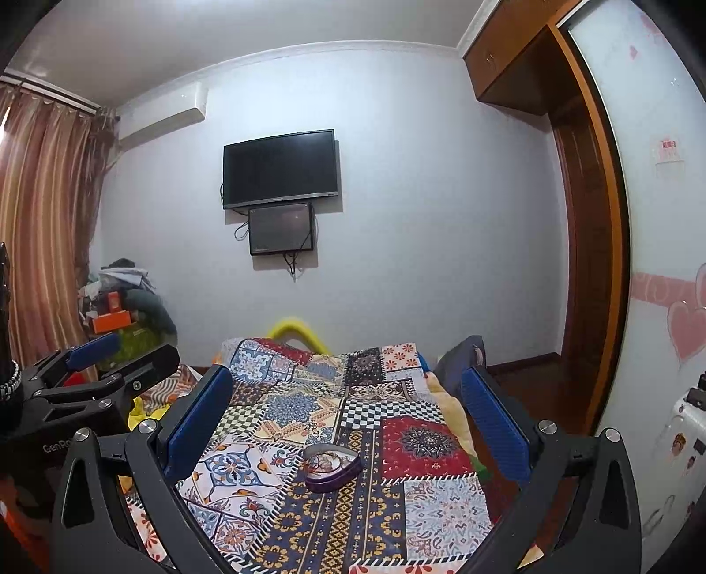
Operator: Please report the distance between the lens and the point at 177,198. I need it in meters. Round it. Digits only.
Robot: 1.59
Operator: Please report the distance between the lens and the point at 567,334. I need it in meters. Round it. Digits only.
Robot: 1.58
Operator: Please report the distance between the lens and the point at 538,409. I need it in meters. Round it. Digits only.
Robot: 1.26
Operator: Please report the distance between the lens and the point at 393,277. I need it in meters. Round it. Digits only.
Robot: 1.65
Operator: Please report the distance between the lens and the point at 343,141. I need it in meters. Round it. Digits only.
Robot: 1.53
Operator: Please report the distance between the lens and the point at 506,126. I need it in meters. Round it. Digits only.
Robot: 1.48
